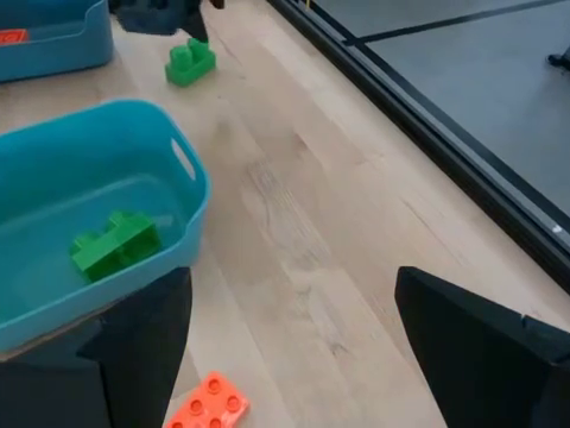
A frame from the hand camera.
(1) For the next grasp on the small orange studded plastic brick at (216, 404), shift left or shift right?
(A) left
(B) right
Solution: A
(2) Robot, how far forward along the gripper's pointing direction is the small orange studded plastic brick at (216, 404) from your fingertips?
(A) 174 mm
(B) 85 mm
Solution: B
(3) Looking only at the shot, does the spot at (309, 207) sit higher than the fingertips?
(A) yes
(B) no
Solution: A
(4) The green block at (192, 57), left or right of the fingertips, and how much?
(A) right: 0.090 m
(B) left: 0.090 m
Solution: B
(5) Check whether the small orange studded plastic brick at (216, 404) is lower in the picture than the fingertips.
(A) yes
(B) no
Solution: A
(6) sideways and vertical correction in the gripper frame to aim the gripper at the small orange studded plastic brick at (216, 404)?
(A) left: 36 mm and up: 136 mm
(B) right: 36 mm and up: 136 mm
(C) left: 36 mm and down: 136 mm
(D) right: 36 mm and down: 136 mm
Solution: C
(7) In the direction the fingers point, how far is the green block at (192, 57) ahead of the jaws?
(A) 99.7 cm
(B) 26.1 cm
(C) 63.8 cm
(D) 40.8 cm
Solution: D
